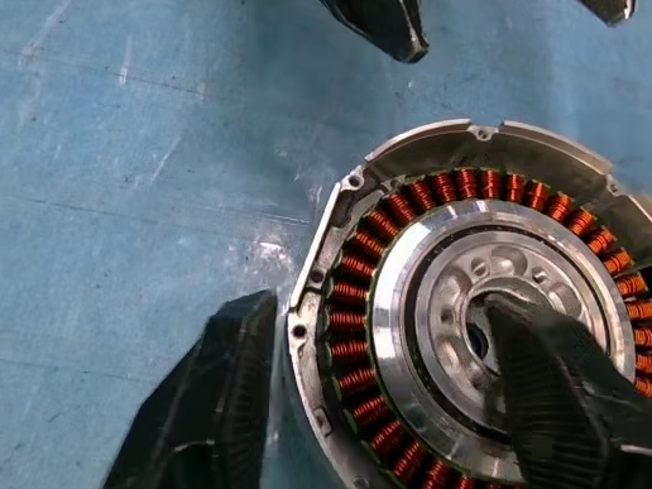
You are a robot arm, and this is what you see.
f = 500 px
Question: distance from camera to pixel [430, 382] in millimeters?
Answer: It's about 98 mm away.

Question: Quick check: how far is pixel [144, 37] from pixel [517, 220] in millimeters?
Answer: Looks like 128 mm.

Question: depth of pixel [359, 468]
Give it in millimeters.
Answer: 95 mm or so.

Question: Guess how far pixel [432, 133] is from the lens. Give it in millimeters.
Answer: About 118 mm.

Question: Is pixel [144, 37] nearer to the camera than pixel [517, 220], or the other way round?
Answer: Closer: pixel [517, 220]

Question: Where along the depth axis is pixel [68, 439], counting from the camera in millimeters?
Answer: 113 mm or so.

Question: At what distance from the camera does pixel [415, 42] appear in millimeters?
Answer: About 102 mm from the camera.

